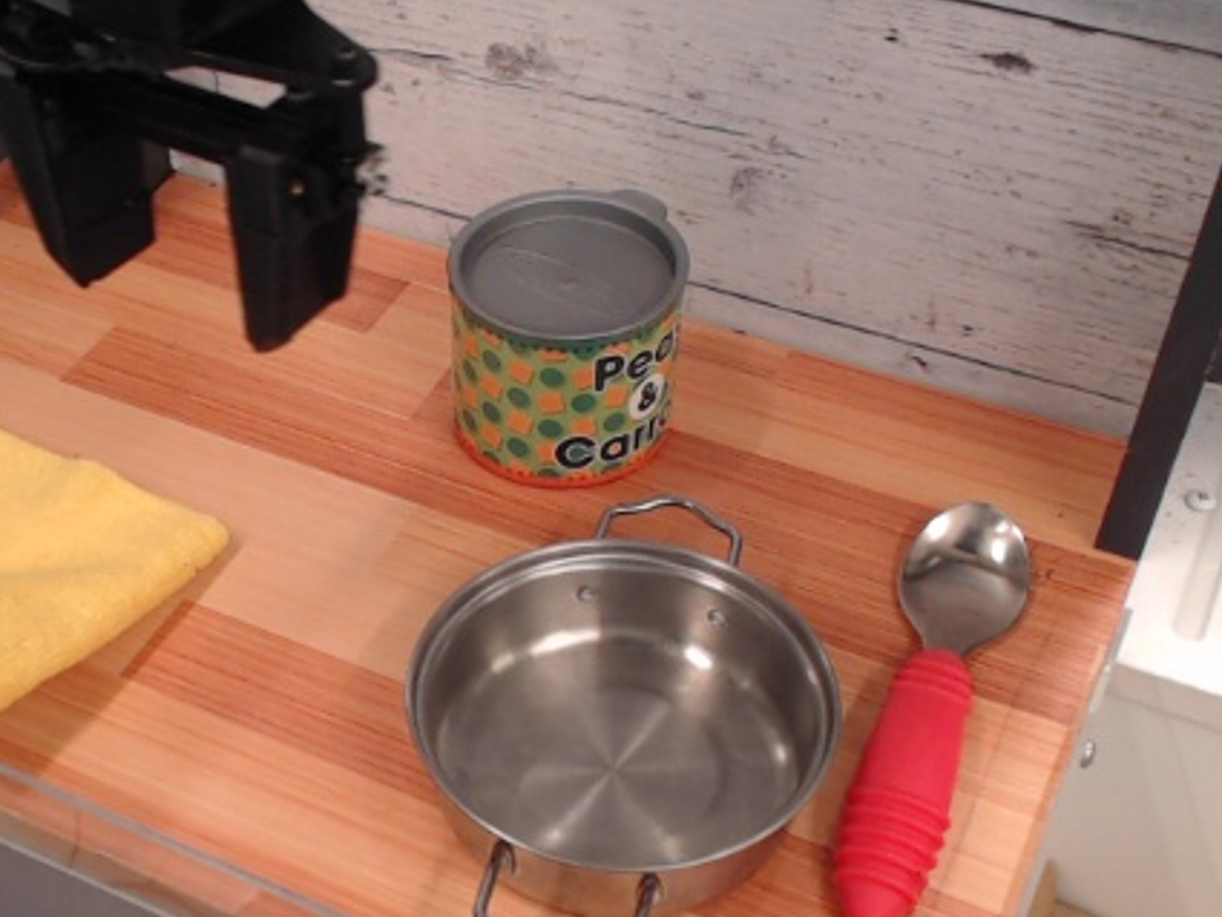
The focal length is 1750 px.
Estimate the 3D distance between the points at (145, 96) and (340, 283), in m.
0.06
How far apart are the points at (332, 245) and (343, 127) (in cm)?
4.3
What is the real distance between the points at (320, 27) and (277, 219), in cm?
3.8
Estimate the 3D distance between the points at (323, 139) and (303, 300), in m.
0.04
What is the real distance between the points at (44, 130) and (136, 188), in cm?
3.6
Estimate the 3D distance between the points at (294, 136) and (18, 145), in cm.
7.3
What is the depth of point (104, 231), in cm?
39.8
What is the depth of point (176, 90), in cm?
36.0
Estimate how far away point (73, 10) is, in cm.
34.4
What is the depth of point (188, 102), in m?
0.36
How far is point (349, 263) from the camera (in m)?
0.37
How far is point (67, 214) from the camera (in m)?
0.39
